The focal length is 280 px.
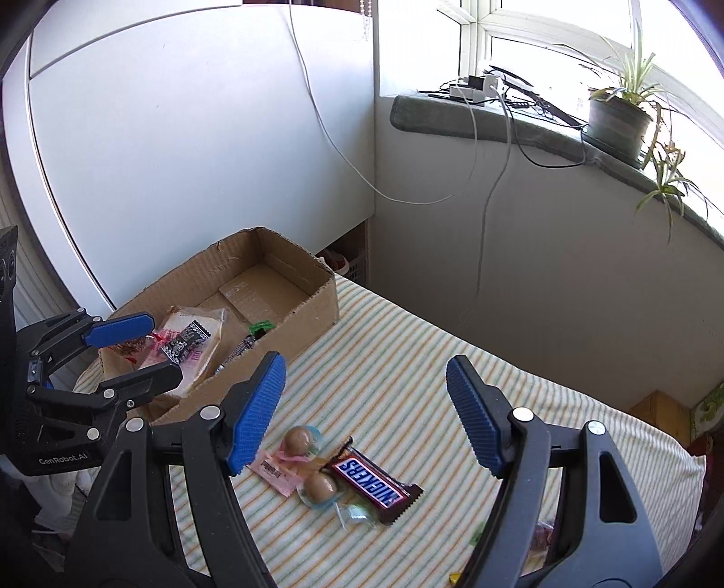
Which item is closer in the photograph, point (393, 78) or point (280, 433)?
point (280, 433)

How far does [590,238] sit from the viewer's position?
384mm

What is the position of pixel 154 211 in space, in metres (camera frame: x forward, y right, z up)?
(0.283, -0.277, 0.098)

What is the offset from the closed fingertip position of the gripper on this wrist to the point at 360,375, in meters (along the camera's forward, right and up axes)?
(0.128, -0.003, -0.049)

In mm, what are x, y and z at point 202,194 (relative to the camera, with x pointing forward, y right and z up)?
(335, -230, 130)

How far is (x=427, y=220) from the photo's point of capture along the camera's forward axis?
2.020 feet

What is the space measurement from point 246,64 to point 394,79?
0.38 m

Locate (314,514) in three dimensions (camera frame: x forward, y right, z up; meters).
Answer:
(0.162, -0.039, -0.181)

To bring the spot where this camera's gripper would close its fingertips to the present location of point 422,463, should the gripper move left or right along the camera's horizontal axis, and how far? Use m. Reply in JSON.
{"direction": "right", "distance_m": 0.048}

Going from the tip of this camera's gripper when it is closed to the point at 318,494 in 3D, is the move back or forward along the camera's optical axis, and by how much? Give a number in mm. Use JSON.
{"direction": "forward", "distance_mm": 36}

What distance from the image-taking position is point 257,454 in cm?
19.5

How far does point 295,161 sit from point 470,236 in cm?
38.5

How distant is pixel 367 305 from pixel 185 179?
0.30 meters

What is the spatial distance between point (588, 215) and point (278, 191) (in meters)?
0.56

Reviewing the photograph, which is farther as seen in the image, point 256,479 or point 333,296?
point 333,296

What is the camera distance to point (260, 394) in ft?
0.28

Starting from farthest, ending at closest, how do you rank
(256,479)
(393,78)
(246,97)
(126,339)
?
(393,78) > (246,97) > (256,479) > (126,339)

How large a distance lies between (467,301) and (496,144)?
382 mm

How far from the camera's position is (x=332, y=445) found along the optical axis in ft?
0.68

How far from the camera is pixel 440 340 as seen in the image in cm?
28.3

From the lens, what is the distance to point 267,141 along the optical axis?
1.256ft

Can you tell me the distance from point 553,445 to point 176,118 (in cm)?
43.5

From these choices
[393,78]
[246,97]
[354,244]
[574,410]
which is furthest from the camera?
[354,244]

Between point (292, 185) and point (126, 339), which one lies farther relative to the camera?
point (292, 185)

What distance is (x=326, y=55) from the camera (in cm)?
36.9

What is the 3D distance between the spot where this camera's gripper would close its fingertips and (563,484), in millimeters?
101

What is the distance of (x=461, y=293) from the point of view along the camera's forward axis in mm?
657
